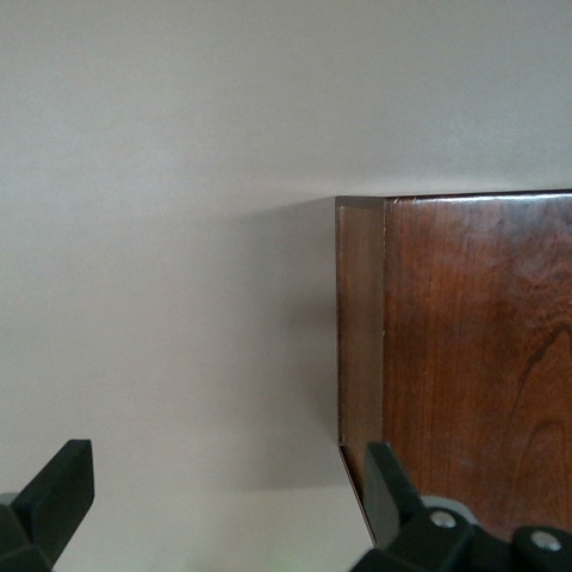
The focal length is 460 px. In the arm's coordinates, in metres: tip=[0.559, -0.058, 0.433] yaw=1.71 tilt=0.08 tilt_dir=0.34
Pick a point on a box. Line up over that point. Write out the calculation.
Box: pixel (504, 358)
Going straight down, the gripper lands at: (244, 281)
Error right in the picture: about 0.230 m
Error up in the picture: about -0.040 m
Picture right, in the arm's axes = (cos(yaw), sin(yaw)) = (cos(1.71), sin(1.71)) = (-0.139, 0.990)
Picture up, in the arm's axes = (-sin(yaw), cos(yaw)) = (-0.990, -0.139)
Move = error right * picture right + error up * picture up = 0.230 * (-0.139, 0.990) + (-0.040) * (-0.990, -0.139) = (0.008, 0.233) m
New position = tip + move = (0.559, -0.058) + (0.008, 0.233) = (0.567, 0.175) m
Distance to move = sqrt(0.008^2 + 0.233^2) = 0.233 m
Lined up before the move (within 0.02 m)? 0.233 >= 0.02, so no
